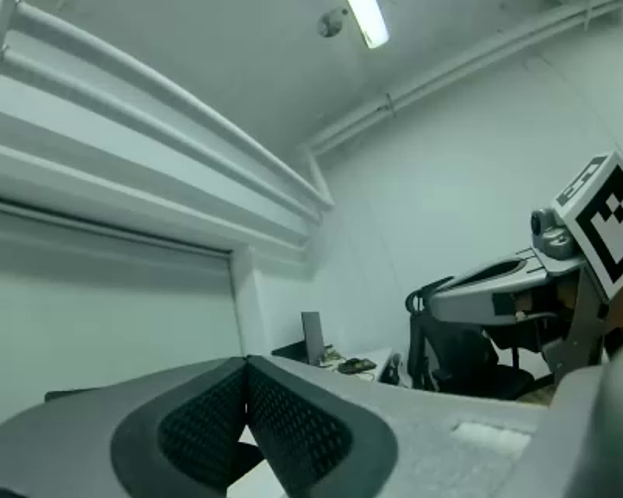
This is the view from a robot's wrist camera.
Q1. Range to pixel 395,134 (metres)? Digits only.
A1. 2.44

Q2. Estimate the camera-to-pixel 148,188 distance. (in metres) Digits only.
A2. 1.07

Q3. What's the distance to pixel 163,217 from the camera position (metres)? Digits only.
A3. 1.09

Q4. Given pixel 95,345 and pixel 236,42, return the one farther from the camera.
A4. pixel 236,42

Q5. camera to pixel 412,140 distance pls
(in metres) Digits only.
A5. 2.35

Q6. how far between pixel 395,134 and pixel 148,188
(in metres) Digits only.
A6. 2.46

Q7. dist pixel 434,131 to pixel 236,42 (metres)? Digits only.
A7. 2.04

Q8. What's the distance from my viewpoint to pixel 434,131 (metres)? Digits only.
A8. 2.26

